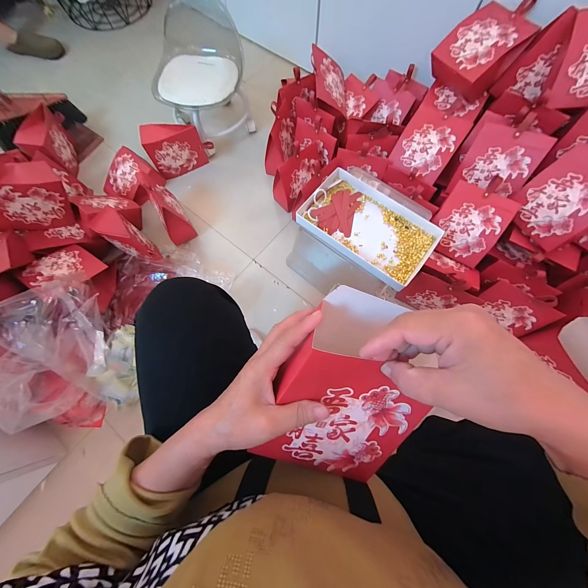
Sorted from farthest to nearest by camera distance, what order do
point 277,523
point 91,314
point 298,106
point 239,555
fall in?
1. point 298,106
2. point 91,314
3. point 277,523
4. point 239,555

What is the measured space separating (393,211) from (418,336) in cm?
50.4

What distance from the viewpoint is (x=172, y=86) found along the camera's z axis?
2.592ft

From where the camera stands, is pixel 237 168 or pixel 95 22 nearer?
pixel 237 168

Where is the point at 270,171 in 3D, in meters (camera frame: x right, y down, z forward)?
(-0.081, -0.423, 0.859)

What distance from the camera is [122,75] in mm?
1061

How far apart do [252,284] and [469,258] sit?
23.55 inches

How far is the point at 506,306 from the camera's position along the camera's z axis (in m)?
0.62

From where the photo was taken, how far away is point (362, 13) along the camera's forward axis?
85.1cm

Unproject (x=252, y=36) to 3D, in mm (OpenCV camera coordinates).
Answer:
(-192, -1188, 1148)

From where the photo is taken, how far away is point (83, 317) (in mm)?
491

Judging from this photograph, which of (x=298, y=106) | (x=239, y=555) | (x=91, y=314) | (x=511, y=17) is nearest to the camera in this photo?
(x=239, y=555)

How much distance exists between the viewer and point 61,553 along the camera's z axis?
20.6cm

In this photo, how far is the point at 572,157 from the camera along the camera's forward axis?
1.737 ft

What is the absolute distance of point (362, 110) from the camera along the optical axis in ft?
2.71

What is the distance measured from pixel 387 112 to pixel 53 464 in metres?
1.38

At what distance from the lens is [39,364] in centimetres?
50.3

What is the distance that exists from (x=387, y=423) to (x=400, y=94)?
3.236 ft

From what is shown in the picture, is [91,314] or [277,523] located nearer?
[277,523]

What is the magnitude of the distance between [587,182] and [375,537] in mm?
749

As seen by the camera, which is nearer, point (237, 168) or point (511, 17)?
point (511, 17)

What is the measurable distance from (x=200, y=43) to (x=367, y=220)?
799 mm

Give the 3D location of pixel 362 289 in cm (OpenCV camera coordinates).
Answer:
(20.6, -1.4, 74.3)
